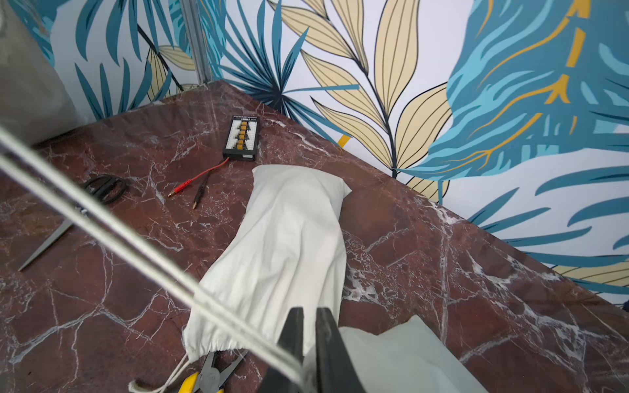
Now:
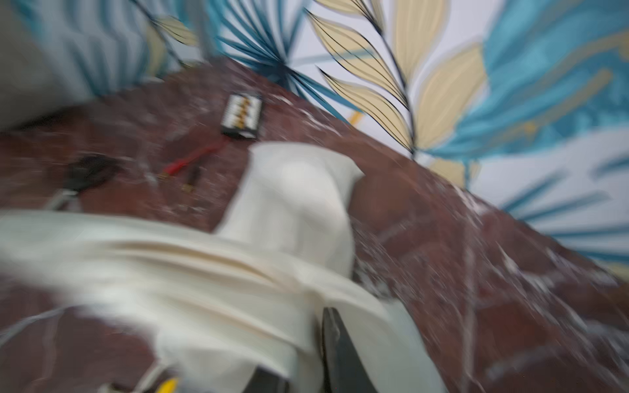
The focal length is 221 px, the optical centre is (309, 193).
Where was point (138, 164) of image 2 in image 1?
[145, 183]
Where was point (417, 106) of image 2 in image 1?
[396, 133]
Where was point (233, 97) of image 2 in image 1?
[234, 122]
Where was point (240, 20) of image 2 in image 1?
[239, 52]
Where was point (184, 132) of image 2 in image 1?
[188, 153]
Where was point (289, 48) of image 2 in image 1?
[285, 79]
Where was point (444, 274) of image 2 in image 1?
[422, 278]
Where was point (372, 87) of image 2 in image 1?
[358, 115]
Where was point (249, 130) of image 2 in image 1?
[249, 152]
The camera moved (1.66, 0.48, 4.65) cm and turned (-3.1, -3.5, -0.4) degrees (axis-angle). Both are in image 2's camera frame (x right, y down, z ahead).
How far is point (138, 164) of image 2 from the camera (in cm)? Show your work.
In image 1: (145, 183)
Lens distortion: small
Corrected for the turn = (145, 183) rotated by (3.1, 3.5, 0.4) degrees = (165, 171)
Parallax in x = 165 − 138 = 27 px
Pixels from centre = 165 − 309 = -144 px
Depth = (focal length × move right − pixels from centre × move ahead) / parallax = (221 × 1.66 − (-144) × 4.65) / 27 = (366.86 − (-669.6)) / 27 = 1036.46 / 27 = 38.4 cm
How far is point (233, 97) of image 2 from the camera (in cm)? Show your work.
In image 1: (234, 122)
Lens distortion: small, but non-square pixels can throw off triangulation
Depth by eye ≈ 48.6 cm
